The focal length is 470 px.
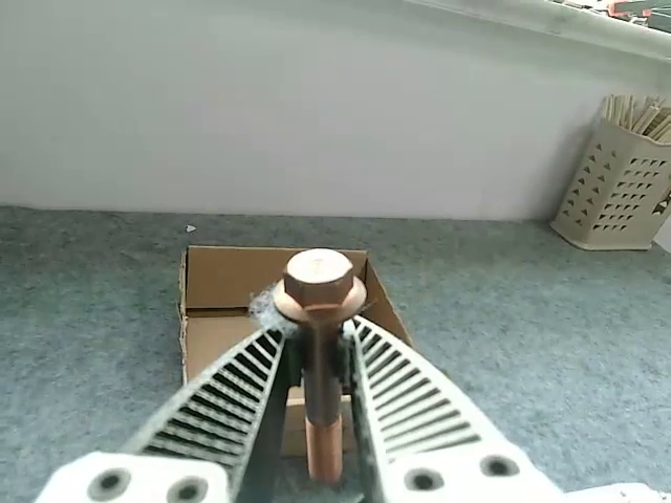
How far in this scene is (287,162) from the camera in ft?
1.685

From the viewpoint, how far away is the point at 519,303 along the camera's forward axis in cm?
49.3

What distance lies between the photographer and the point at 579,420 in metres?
0.370

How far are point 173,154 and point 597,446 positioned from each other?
44.6 cm

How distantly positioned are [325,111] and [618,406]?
1.252 ft

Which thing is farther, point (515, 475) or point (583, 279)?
point (583, 279)

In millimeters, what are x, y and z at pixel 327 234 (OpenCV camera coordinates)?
(-9, -20, 530)

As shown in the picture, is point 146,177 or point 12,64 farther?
point 146,177

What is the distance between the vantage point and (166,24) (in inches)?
16.02

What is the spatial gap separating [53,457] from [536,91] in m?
0.579

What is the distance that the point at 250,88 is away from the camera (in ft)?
1.504

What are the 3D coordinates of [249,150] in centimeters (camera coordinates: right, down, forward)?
(-9.0, -10.6, 49.2)

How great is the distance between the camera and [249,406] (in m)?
0.095

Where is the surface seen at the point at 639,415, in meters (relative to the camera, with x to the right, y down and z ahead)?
(0.249, 0.134, 0.388)

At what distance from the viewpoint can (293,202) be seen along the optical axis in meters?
0.543

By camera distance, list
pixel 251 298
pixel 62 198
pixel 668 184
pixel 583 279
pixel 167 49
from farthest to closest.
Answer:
1. pixel 668 184
2. pixel 583 279
3. pixel 62 198
4. pixel 167 49
5. pixel 251 298

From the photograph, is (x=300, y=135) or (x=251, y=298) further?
(x=300, y=135)

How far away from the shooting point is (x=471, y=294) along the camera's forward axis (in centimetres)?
48.8

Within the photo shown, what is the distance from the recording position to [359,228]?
1.820ft

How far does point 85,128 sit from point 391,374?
17.08 inches

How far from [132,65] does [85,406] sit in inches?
11.36

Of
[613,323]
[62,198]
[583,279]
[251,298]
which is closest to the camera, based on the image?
[251,298]

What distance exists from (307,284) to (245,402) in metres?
0.030
